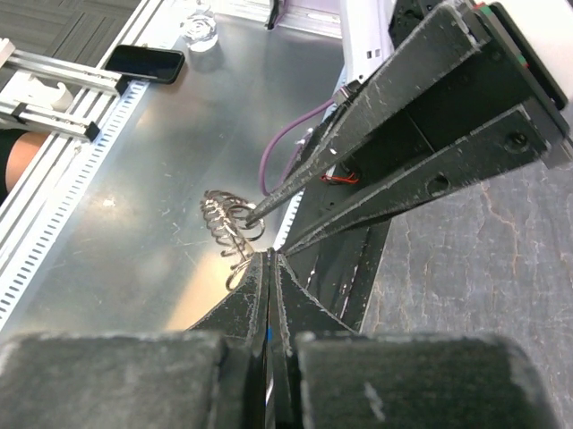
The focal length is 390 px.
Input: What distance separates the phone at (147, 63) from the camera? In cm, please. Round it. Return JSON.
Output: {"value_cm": 73}
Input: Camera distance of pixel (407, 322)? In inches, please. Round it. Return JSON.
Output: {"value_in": 21}
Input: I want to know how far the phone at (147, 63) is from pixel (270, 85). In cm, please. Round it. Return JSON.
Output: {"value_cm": 24}
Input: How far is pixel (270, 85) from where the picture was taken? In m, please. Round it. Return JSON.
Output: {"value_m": 0.71}
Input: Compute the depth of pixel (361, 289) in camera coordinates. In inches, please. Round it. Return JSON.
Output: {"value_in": 22}
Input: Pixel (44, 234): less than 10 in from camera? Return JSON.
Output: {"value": false}
